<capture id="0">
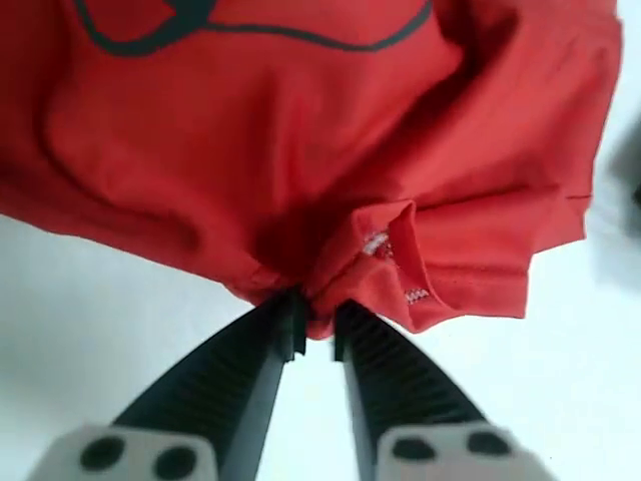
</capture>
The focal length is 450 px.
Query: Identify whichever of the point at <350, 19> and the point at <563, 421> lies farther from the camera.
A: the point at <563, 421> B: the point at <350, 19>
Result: A
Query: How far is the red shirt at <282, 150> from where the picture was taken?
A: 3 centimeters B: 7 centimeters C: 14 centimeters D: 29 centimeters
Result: C
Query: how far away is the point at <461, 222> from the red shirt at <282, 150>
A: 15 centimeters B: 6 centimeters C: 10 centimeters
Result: B
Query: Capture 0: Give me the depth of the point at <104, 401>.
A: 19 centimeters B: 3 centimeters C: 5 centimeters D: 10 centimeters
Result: A
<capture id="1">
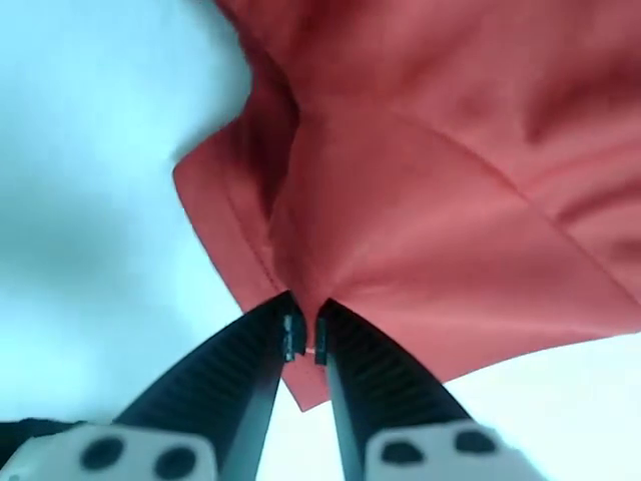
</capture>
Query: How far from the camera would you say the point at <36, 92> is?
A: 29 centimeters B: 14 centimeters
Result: B
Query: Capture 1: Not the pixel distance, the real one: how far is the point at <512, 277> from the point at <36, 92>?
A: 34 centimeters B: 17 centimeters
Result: B
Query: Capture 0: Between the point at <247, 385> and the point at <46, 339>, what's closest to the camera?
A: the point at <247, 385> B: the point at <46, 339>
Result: A
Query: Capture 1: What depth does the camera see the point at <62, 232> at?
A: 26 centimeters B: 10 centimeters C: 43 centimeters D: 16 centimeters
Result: D
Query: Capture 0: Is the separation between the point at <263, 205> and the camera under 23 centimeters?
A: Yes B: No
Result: A
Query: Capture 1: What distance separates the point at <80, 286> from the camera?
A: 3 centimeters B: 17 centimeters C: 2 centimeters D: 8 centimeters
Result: B
